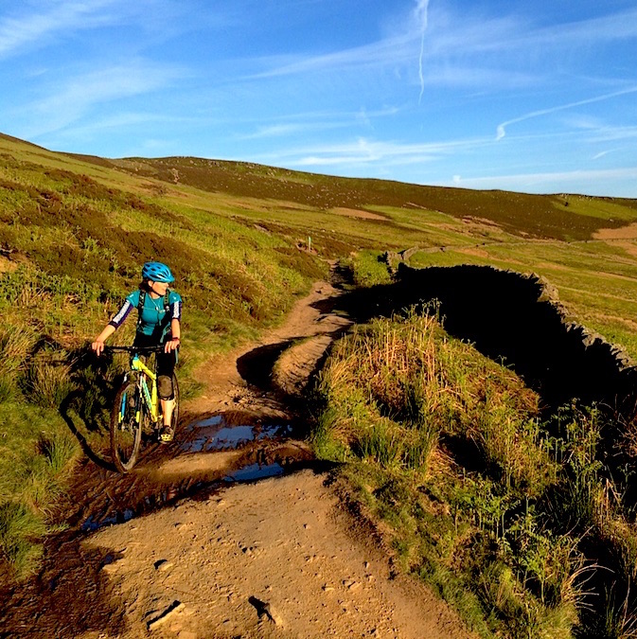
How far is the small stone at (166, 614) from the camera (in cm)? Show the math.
Endpoints: (148, 630), (182, 602)
Real size ≈ 37.5 cm
Size in the image = √((182 - 148)² + (630 - 602)²) = 44 px
Focal length ≈ 470 px
Depth = focal length × real size / size in the image = 470 × 37.5 / 44 = 400.6 cm
